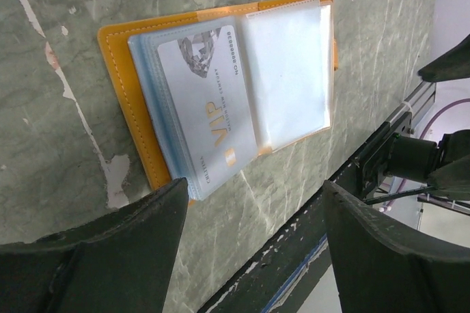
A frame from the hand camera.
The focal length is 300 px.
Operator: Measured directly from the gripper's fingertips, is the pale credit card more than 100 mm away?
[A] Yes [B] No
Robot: B
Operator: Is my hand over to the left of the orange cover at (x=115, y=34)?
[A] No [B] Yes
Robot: A
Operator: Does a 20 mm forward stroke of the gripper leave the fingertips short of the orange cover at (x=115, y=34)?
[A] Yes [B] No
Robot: A
